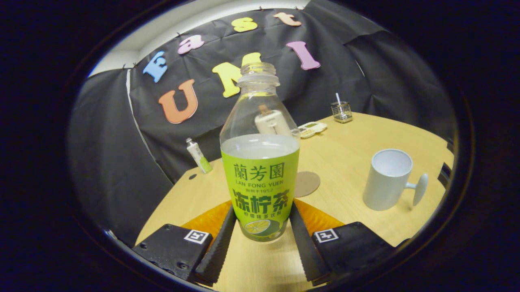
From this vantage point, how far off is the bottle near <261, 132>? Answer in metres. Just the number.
0.084
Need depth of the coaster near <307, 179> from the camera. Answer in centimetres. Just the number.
31.3
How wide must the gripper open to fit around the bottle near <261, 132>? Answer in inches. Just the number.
2.2
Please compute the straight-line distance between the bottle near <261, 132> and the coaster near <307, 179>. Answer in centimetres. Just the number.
27.5
